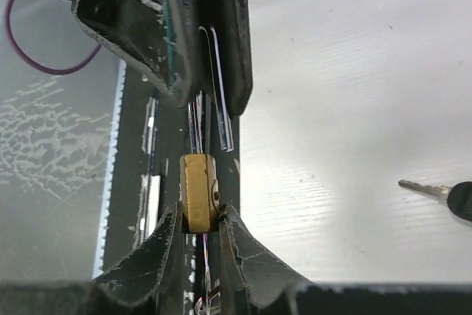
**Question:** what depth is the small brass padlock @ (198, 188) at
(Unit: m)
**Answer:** About 0.127 m.

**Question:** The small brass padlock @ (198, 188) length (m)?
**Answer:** About 0.027 m.

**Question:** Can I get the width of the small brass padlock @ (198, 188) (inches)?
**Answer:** I'd put it at 0.5 in.

